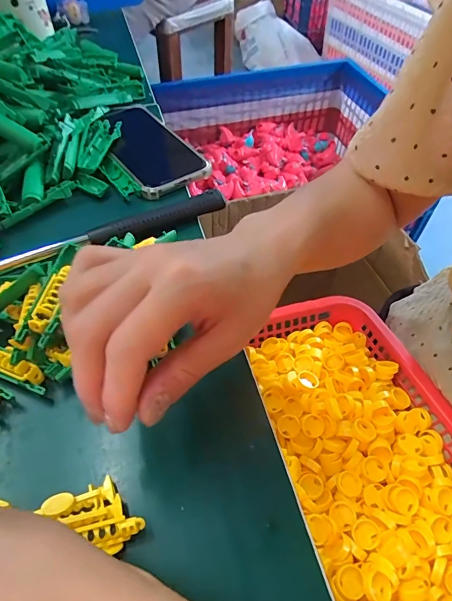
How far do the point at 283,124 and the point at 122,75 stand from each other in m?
0.941

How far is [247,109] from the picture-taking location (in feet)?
4.301

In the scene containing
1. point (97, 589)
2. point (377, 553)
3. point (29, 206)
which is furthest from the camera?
point (29, 206)

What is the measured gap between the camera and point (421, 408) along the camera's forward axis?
343 mm

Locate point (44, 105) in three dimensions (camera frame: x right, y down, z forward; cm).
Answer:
(-17.4, -18.7, 39.6)

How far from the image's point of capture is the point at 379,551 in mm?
272

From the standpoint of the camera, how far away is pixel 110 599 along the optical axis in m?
0.136

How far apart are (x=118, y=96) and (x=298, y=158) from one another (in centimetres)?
85.2

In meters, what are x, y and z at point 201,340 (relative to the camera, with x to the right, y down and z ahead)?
(-0.012, 0.020, 0.195)

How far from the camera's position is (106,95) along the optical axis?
0.481 metres

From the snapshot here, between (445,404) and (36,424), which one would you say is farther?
(445,404)

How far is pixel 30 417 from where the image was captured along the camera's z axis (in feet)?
0.869

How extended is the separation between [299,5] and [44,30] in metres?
2.057

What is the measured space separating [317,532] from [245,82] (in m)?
1.281

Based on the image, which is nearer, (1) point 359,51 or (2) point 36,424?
(2) point 36,424

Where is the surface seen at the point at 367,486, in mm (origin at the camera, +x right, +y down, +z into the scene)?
(112, 148, 310)

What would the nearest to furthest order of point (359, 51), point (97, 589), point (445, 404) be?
point (97, 589) → point (445, 404) → point (359, 51)

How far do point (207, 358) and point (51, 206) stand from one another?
0.862 feet

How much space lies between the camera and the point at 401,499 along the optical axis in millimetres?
295

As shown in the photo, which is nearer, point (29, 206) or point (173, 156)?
point (29, 206)

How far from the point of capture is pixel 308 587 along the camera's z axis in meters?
0.210

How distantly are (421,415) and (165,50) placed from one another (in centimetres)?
128.1

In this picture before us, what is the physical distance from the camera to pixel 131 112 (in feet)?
1.568
